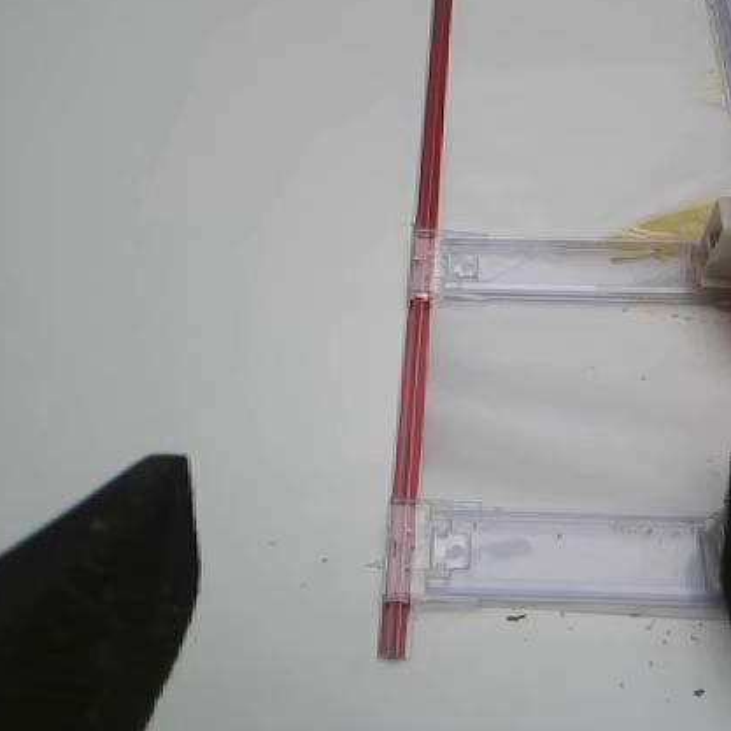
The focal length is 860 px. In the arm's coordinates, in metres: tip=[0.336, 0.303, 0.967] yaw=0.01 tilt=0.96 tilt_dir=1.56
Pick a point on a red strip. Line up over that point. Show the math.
Red strip: pixel (412, 386)
Spot straight below the gripper: (443, 727)
Gap right in the picture ≈ -0.012 m
Gap up in the picture ≈ 0.123 m
Picture right, in the arm's axes = (cos(yaw), sin(yaw)) = (cos(0.01), sin(0.01)) = (1.000, 0.010)
Picture up, in the arm's axes = (-sin(yaw), cos(yaw)) = (-0.010, 1.000)
Move = gap right * picture right + gap up * picture up = -0.012 * (1.000, 0.010) + 0.123 * (-0.010, 1.000) = (-0.013, 0.123) m
Target = tip + move = (0.336, 0.303) + (-0.013, 0.123) = (0.323, 0.426) m
Length of the move = sqrt((-0.013)^2 + 0.123^2) = 0.124 m
Lined up to begin with (within 0.02 m)? 0.124 >= 0.02, so no
